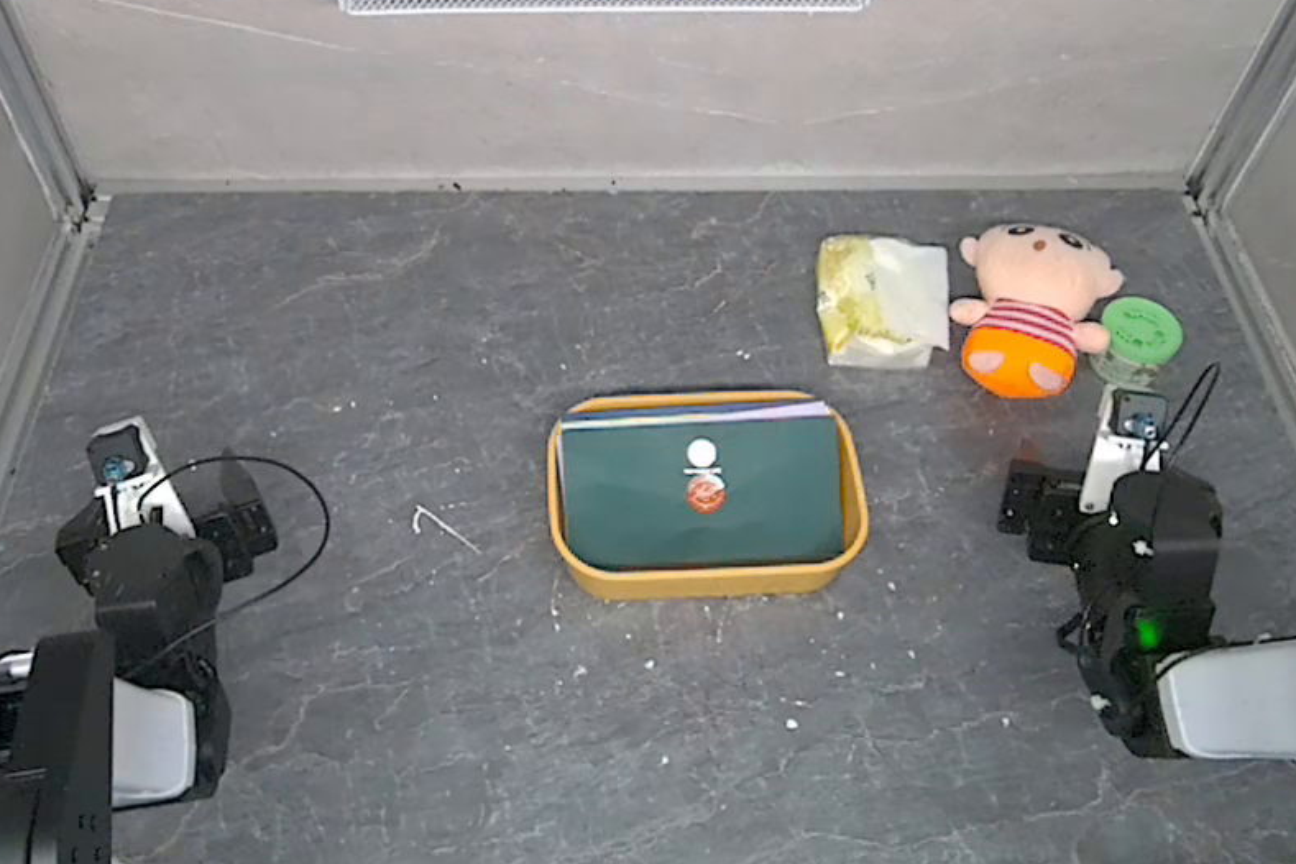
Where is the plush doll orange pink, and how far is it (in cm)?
(1027, 329), 104.3 cm
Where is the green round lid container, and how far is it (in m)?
(1145, 335), 1.049 m
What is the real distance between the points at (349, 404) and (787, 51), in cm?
52.5
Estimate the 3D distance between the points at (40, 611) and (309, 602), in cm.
21.2
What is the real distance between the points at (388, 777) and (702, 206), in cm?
62.1
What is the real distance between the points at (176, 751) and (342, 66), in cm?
67.7
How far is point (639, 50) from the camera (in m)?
1.143
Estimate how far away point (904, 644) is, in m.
0.921
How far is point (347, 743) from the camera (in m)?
0.873
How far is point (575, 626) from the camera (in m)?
0.931
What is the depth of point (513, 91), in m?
1.177
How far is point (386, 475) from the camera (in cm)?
101.7
